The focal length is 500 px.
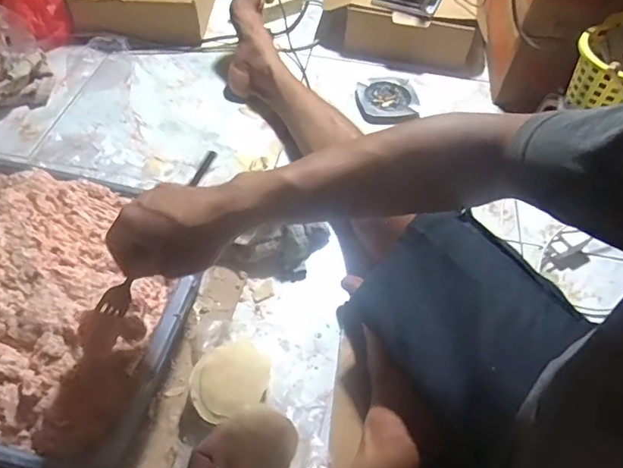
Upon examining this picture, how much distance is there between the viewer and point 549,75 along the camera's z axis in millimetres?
872

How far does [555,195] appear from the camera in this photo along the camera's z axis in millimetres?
342

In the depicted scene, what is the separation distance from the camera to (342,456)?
0.573 m

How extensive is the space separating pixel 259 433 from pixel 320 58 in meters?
0.760

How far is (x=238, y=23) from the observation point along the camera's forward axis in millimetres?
887

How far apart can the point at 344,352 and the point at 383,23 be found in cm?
64.4

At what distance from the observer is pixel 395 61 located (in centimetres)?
101.1

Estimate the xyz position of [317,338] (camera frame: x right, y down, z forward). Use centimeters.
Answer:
(0.8, 13.1, 65.3)

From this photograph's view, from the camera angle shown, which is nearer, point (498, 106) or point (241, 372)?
point (241, 372)

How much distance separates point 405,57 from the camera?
0.997 meters

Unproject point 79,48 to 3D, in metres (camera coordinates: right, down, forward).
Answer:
(-0.461, -0.369, 0.958)

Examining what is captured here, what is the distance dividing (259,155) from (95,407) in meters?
0.467

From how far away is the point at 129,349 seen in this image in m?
0.508

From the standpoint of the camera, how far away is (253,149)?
2.731ft

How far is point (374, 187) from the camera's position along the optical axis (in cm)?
40.9

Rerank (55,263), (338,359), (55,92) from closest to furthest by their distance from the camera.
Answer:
1. (55,263)
2. (338,359)
3. (55,92)

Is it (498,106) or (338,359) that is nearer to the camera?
(338,359)

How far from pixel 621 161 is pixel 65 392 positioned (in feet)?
1.563

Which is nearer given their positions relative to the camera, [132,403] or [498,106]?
[132,403]

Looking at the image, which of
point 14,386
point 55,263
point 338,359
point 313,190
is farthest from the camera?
point 338,359

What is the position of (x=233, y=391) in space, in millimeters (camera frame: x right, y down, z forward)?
(-83, 165, 549)

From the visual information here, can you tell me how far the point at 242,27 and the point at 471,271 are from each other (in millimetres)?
602

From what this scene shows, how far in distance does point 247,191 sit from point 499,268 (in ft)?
1.093
